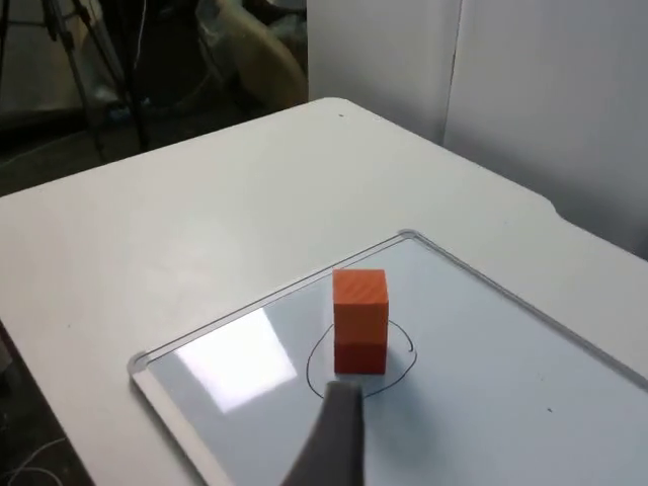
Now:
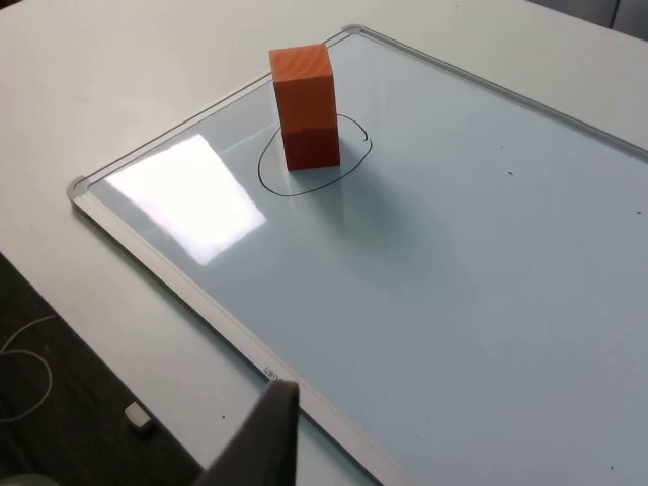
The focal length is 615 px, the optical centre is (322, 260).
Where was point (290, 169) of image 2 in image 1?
[336, 372]
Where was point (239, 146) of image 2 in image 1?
[291, 338]
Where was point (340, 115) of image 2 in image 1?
[390, 323]
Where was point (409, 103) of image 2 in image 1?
[455, 318]
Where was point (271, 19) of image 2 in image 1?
[336, 213]
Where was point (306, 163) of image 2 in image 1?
[352, 369]
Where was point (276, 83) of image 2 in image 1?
[336, 303]
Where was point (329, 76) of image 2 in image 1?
[384, 303]
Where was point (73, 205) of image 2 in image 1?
[131, 380]
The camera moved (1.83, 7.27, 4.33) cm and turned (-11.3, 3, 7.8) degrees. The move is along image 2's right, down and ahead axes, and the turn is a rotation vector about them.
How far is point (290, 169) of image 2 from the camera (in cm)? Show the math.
Match in image 1: (336, 372)
Lens distortion: small
Corrected for the turn = (336, 372) rotated by (11.3, -3, -7.8) degrees = (310, 249)
Parallax in y = 249 - 169 = 80 px
Pixels from centre = 249 - 260 = -11 px
Depth = (focal length · move down - pixels from centre · move ahead) / parallax = (615 · 7.27 - (-11) · 4.33) / 80 = (4471.05 - (-47.63)) / 80 = 4518.68 / 80 = 56.5 cm
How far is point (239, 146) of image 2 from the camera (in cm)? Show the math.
Match in image 1: (291, 338)
Lens distortion: small
Corrected for the turn = (291, 338) rotated by (11.3, -3, -7.8) degrees = (262, 222)
Parallax in y = 222 - 146 = 76 px
Pixels from centre = 222 - 260 = -38 px
Depth = (focal length · move down - pixels from centre · move ahead) / parallax = (615 · 7.27 - (-38) · 4.33) / 76 = (4471.05 - (-164.54)) / 76 = 4635.59 / 76 = 61.0 cm
